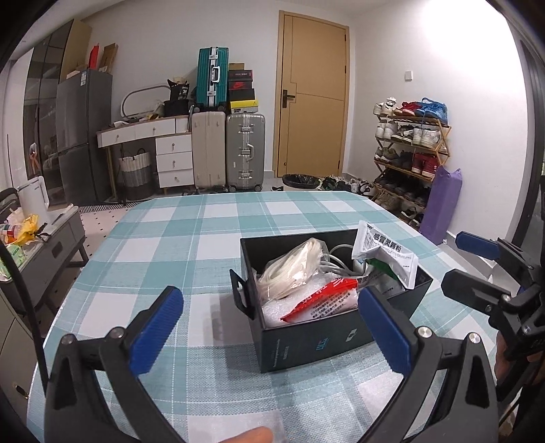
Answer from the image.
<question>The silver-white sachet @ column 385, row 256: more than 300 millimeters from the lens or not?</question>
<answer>nope</answer>
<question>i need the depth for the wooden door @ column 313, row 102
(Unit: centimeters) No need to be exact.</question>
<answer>It's 209 centimeters away.</answer>
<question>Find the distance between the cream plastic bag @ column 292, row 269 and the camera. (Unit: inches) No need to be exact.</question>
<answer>Its depth is about 7 inches.</answer>
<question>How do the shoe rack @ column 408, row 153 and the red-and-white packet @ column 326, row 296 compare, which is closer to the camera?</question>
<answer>The red-and-white packet is nearer the lens.</answer>
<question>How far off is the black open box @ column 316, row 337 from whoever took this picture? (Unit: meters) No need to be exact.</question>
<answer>The depth is 0.14 meters.</answer>
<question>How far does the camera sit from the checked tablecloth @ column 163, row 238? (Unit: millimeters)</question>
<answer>I'd say 346 millimeters.</answer>
